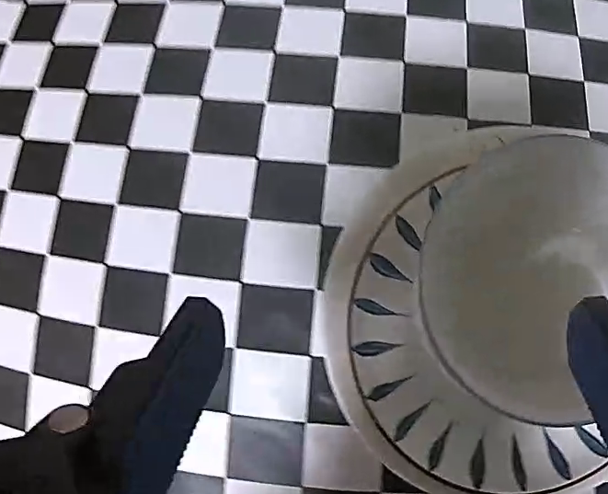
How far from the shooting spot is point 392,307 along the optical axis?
0.956 ft

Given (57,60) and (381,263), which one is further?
(57,60)

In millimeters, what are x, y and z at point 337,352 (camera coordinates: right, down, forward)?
(15, 52, 274)

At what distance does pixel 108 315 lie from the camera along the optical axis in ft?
1.082

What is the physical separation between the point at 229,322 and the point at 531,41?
275mm

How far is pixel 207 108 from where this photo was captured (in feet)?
1.165

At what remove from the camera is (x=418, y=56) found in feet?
1.162

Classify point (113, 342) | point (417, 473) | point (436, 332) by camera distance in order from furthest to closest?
1. point (113, 342)
2. point (417, 473)
3. point (436, 332)

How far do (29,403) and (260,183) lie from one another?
206 millimetres

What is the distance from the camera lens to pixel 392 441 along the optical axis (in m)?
0.261

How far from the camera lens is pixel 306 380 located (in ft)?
1.032

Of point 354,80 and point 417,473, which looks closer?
point 417,473

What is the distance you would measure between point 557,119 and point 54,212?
33.8 cm

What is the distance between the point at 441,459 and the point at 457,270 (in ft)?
0.382

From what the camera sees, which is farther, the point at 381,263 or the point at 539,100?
the point at 539,100

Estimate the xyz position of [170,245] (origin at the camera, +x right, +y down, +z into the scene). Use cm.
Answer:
(-8.1, 0.1, 33.7)

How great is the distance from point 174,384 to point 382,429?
0.597 ft

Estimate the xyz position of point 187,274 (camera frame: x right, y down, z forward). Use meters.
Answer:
(-0.070, 0.018, 0.332)

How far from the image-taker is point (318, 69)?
357mm

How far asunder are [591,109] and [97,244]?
33.6 centimetres

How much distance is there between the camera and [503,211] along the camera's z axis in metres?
0.211

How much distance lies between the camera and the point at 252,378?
31.7 centimetres

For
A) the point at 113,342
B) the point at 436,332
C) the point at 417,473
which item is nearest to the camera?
the point at 436,332
